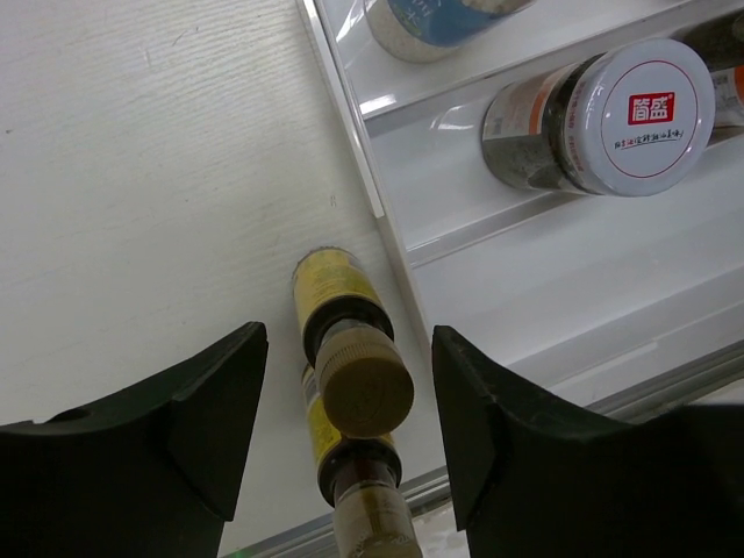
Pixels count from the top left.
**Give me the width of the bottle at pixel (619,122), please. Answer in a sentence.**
Edge to edge, the bottle at pixel (619,122) spans 2.3 in.

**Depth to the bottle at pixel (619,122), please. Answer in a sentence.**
The scene depth at the bottle at pixel (619,122) is 7.0 in.

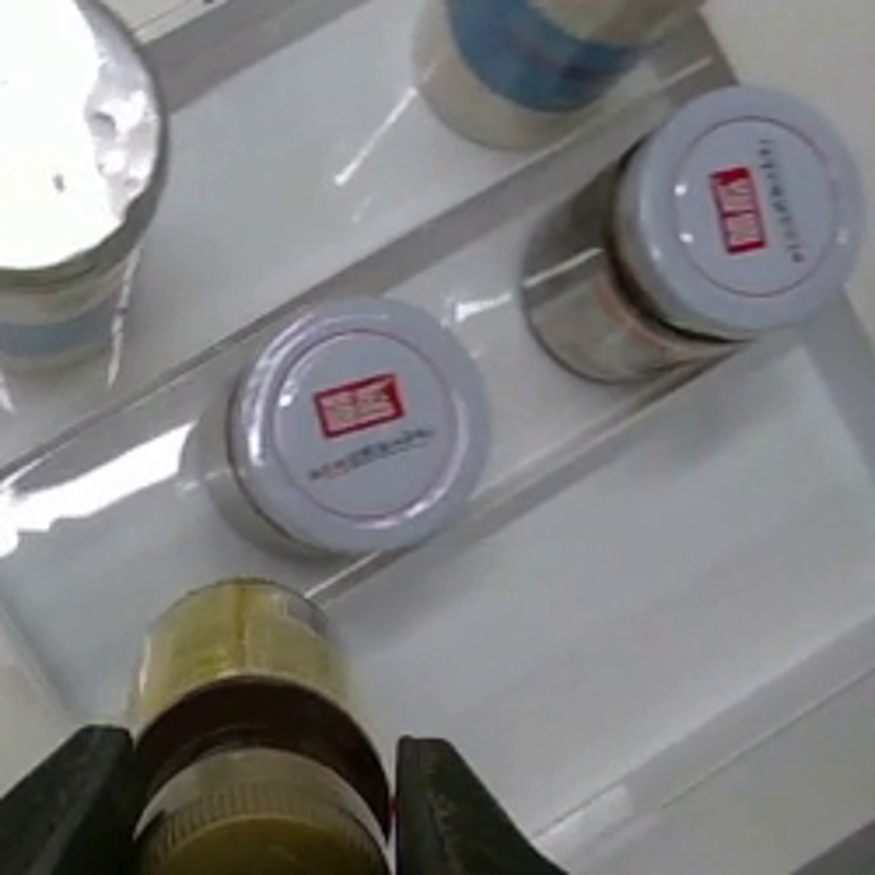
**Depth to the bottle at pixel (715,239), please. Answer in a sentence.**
The scene depth at the bottle at pixel (715,239) is 13.4 in.

